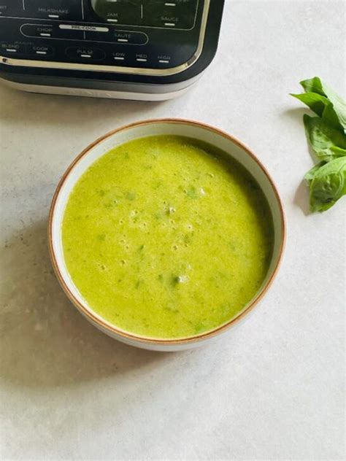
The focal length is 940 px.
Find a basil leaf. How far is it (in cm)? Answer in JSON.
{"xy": [313, 101], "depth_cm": 73.5}
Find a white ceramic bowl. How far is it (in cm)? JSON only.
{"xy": [134, 134], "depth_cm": 67.5}
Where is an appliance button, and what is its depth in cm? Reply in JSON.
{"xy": [117, 36], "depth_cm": 67.6}
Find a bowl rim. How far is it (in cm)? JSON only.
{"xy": [146, 338], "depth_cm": 62.4}
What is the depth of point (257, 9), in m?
0.77
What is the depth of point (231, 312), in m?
0.65
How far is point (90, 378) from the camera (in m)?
0.68
